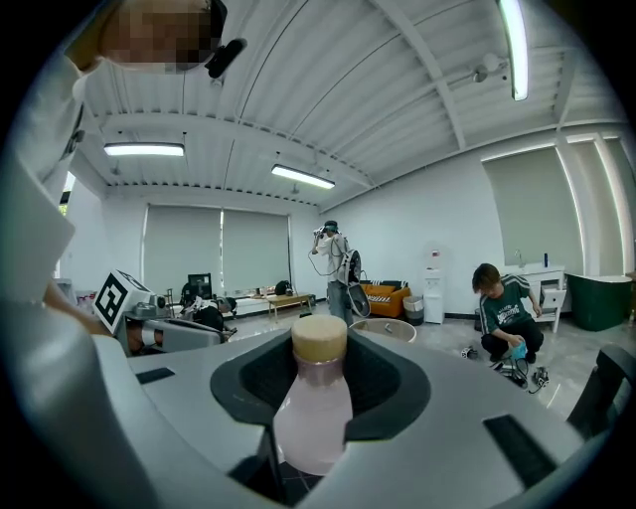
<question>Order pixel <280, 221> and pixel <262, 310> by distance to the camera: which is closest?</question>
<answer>pixel <262, 310></answer>
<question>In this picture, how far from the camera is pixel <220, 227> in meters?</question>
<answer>3.15</answer>
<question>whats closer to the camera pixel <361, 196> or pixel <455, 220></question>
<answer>pixel <455, 220></answer>
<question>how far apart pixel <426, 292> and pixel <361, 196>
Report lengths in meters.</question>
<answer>2.62</answer>
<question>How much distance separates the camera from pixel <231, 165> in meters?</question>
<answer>2.23</answer>
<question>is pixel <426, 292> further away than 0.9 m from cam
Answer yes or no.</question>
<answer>Yes.</answer>
